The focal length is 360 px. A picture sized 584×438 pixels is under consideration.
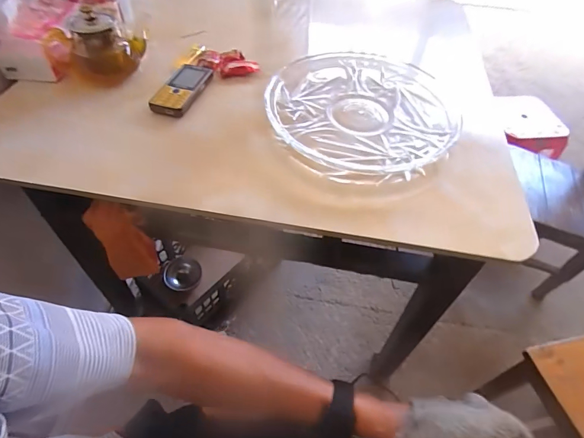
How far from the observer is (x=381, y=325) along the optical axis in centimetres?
108.5

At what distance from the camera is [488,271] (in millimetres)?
1204

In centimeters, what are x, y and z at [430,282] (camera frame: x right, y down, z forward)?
(23.8, 10.8, 61.5)

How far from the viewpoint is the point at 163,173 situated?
48.3cm

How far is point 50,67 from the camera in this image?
57.3cm

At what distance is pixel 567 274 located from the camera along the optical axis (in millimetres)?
1024

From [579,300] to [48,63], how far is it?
1.554 metres

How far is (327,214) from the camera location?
44.9cm

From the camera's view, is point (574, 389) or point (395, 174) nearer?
point (395, 174)

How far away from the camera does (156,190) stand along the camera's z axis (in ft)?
1.505

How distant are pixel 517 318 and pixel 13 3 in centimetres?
142.7

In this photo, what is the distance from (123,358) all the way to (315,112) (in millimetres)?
416

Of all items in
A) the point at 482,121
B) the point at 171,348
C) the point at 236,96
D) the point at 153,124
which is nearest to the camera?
the point at 171,348

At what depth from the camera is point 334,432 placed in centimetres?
42.0

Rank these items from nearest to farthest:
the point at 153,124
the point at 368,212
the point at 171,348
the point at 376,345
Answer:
the point at 171,348 → the point at 368,212 → the point at 153,124 → the point at 376,345

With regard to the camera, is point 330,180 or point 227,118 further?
point 227,118

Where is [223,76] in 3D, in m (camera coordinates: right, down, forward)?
(-0.119, -0.249, 0.623)

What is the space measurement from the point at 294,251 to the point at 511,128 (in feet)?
3.414

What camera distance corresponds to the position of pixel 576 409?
0.592m

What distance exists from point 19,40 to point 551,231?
1.233 metres

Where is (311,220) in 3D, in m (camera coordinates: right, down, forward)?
(0.024, 0.002, 0.439)

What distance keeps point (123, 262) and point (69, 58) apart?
36.1 centimetres

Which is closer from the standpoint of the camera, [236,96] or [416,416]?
[416,416]
